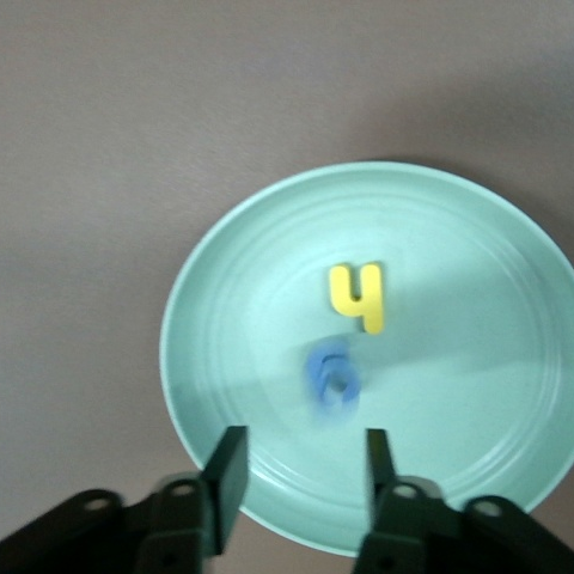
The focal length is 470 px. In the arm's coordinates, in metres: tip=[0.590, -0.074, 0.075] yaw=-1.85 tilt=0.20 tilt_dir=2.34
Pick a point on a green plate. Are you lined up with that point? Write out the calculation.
Green plate: pixel (481, 370)
Spot straight below the gripper: (327, 382)
Error right in the image ~ 0.076 m
Error up in the image ~ 0.005 m
Image right, in the arm's axes = (cos(yaw), sin(yaw)) = (cos(-1.85), sin(-1.85)) = (-0.276, -0.961)
Image up, in the arm's axes = (-sin(yaw), cos(yaw)) = (0.961, -0.276)
Move = error right * image right + error up * image up = 0.076 * (-0.276, -0.961) + 0.005 * (0.961, -0.276) = (-0.016, -0.074) m
Target = tip + move = (0.590, -0.074) + (-0.016, -0.074) = (0.574, -0.148) m
Length of the move = sqrt((-0.016)**2 + (-0.074)**2) = 0.076 m
Lined up (within 0.02 m)? 0.076 >= 0.02, so no
